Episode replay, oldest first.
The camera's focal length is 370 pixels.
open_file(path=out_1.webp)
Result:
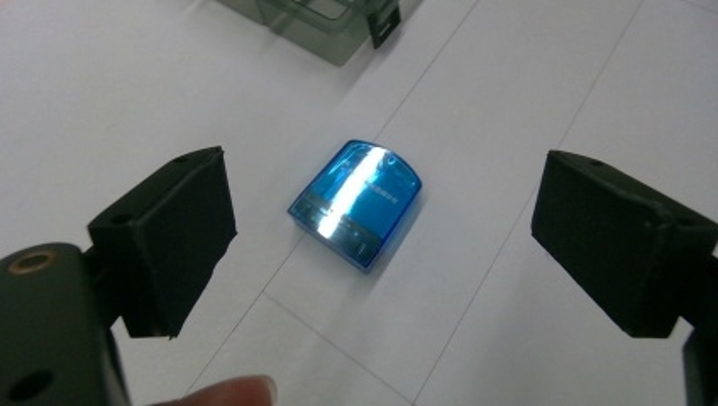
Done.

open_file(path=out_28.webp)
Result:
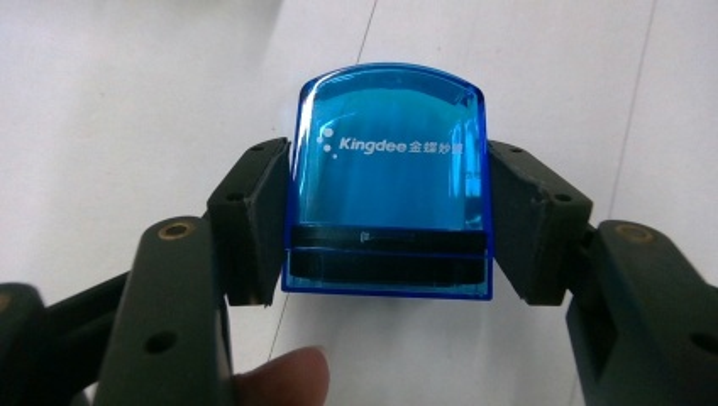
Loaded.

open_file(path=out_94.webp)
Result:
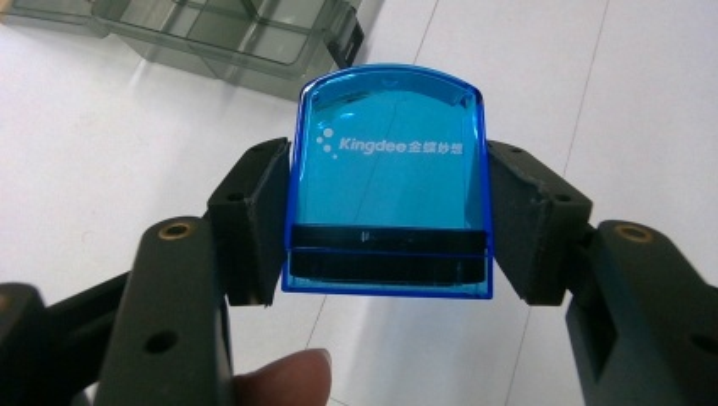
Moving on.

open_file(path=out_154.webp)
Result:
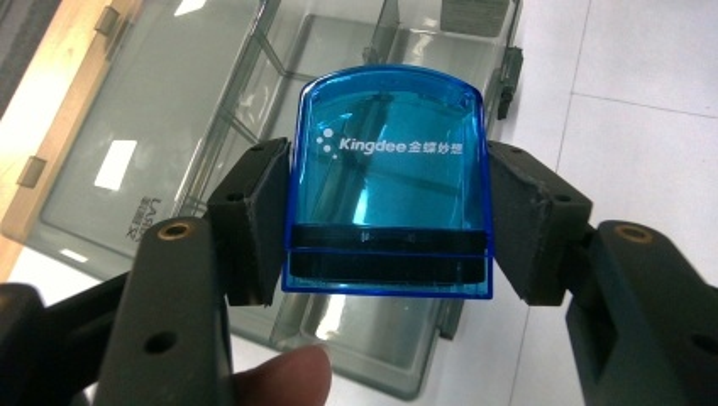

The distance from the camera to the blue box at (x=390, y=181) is 9.4cm.
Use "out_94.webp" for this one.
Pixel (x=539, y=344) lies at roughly 16.6cm from the camera.
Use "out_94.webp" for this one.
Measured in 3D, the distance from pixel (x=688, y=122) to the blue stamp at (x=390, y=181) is 18.5cm.
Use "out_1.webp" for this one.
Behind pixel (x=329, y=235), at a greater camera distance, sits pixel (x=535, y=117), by 3.7cm.
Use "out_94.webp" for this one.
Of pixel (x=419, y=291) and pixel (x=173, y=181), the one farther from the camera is pixel (x=173, y=181).
